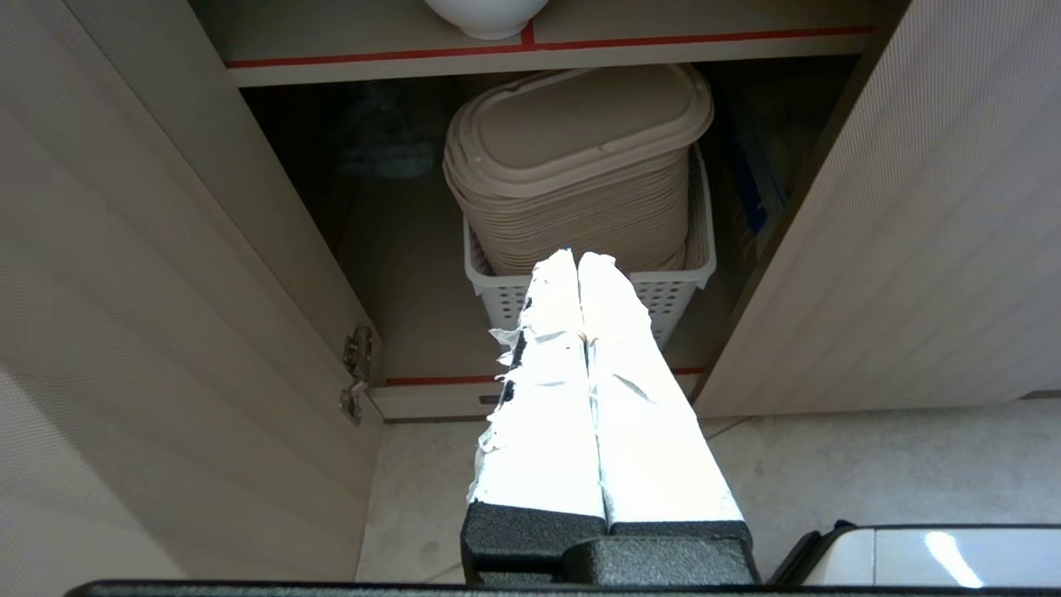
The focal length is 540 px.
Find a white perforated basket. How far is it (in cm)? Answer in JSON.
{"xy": [665, 288], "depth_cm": 56.0}
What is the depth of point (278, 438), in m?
0.447
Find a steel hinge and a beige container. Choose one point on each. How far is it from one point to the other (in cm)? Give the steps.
Steel hinge: at (359, 341), depth ≈ 62.0 cm
Beige container: at (565, 167), depth ≈ 45.8 cm
Difference across the image ≈ 27.7 cm
Depth difference = 62.0 - 45.8 = 16.2 cm
Distance = √(difference across the image² + depth difference²) = √(27.7² + 16.2²) = 32.1 cm
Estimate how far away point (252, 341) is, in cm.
41.0
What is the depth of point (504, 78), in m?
0.544
